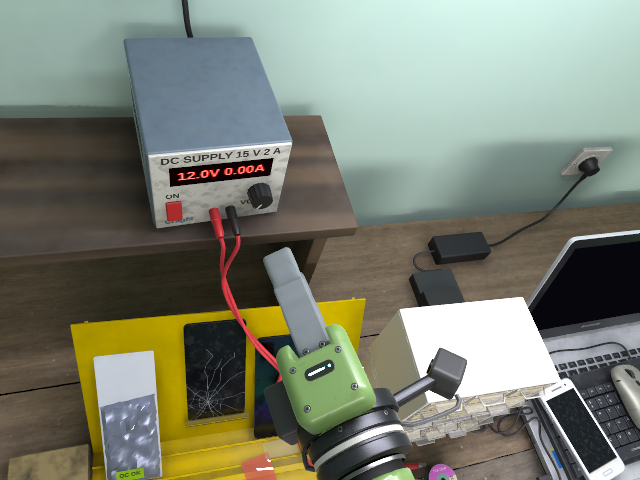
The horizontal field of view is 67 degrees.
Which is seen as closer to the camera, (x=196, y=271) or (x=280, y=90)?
(x=280, y=90)

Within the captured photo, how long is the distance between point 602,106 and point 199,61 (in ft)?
2.162

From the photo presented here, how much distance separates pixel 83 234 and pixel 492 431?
0.610 m

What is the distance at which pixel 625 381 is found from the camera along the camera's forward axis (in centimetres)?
73.5

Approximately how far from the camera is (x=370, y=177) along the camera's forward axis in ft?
2.601

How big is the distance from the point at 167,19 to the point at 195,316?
31.0cm

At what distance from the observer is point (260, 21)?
1.672ft

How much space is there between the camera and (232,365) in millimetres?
576

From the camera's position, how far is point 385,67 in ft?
1.979

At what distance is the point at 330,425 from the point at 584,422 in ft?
1.892

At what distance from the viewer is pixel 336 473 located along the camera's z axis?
0.928ft

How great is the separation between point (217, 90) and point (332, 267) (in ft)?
1.397

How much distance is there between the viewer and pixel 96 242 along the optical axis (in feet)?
1.462

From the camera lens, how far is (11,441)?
22.63 inches

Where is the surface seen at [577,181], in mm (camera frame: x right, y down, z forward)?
(493, -112, 923)

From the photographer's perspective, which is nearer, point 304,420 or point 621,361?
point 304,420

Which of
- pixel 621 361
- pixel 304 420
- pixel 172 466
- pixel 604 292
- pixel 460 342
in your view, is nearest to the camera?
pixel 304 420

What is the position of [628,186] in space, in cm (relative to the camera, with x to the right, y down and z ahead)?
(67.0, -11.6, 104.7)

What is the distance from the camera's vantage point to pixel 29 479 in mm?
546

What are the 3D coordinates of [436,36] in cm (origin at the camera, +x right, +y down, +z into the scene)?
(14.0, -24.5, 58.1)

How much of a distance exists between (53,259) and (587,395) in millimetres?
744

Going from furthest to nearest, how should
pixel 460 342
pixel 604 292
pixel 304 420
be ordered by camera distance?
pixel 604 292, pixel 460 342, pixel 304 420

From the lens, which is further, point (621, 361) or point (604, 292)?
point (621, 361)
